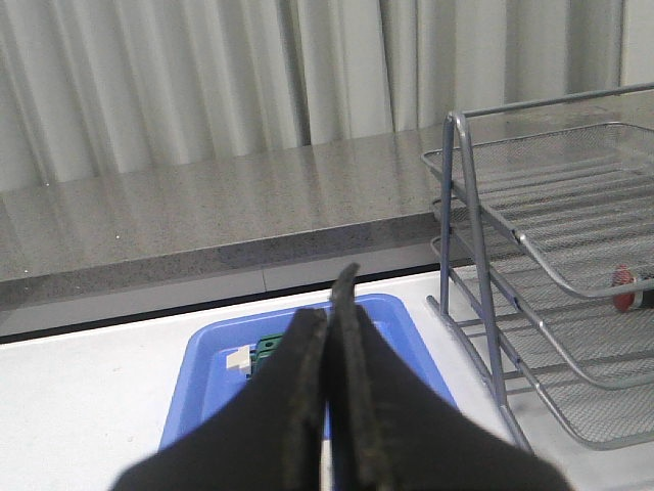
How far from the camera would you say the blue tray located at (211, 378) is, in millimeters? 569 mm
distance from camera to pixel (377, 112), in millimeters? 1247 mm
How far is pixel (90, 264) from the blue tray located at (211, 378), in millimeters? 266 mm
What distance separates pixel (237, 145) from the camera, in millimeters? 1239 mm
Distance from pixel (237, 145) to pixel (504, 71), in millimeters? 680 mm
